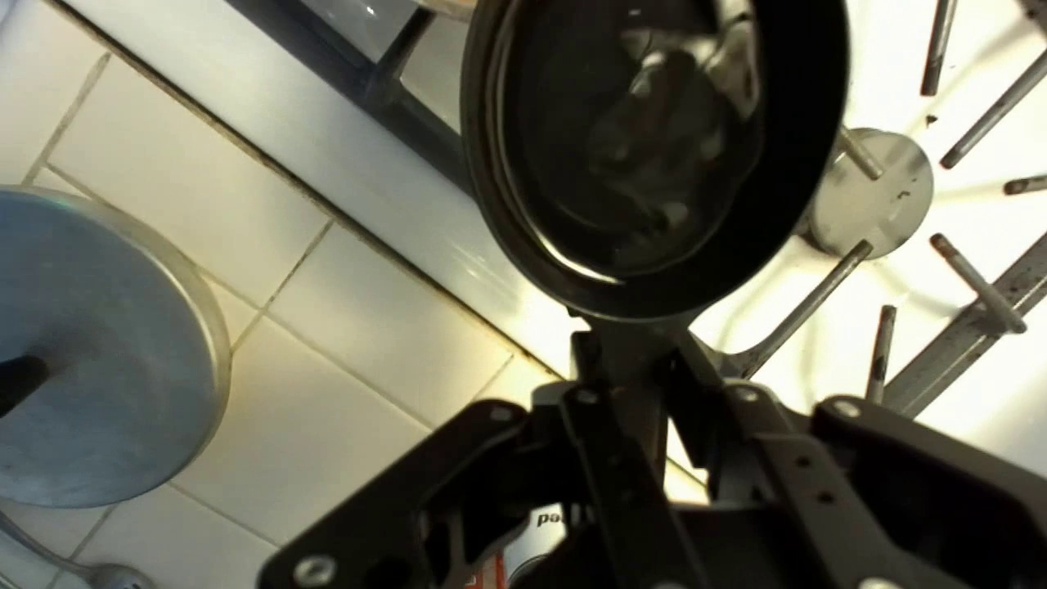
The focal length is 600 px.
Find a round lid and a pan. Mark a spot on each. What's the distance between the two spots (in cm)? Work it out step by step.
Round lid: at (106, 352), depth: about 26.7 cm
Pan: at (645, 147), depth: about 16.3 cm
Offset across the image: about 22.9 cm
Depth offset = 26.7 - 16.3 = 10.4 cm
Straight-line distance = sqrt(offset across the image^2 + depth offset^2) = sqrt(22.9^2 + 10.4^2) = 25.2 cm
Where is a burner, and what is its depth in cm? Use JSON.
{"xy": [873, 191], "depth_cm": 30.7}
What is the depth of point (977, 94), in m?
0.31
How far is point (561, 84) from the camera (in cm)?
15.5
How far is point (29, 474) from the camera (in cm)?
28.4
